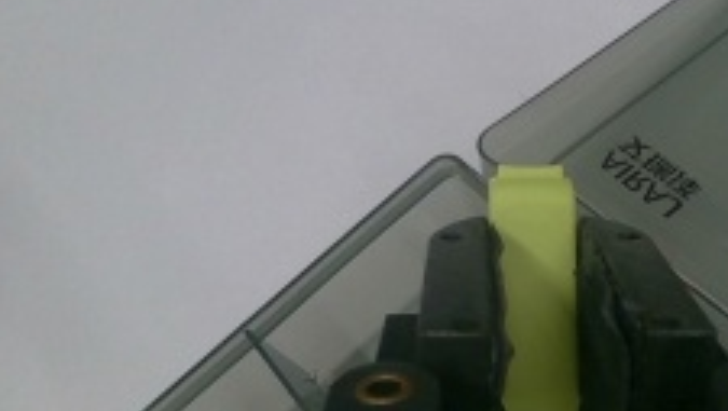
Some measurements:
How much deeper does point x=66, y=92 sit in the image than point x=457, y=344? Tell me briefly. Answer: The gap is 241 mm.
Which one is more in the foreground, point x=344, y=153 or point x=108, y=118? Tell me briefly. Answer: It's point x=344, y=153.
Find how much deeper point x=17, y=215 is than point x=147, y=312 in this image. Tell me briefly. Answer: Depth difference is 43 mm.
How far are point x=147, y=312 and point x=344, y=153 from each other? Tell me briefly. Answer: Around 80 mm.
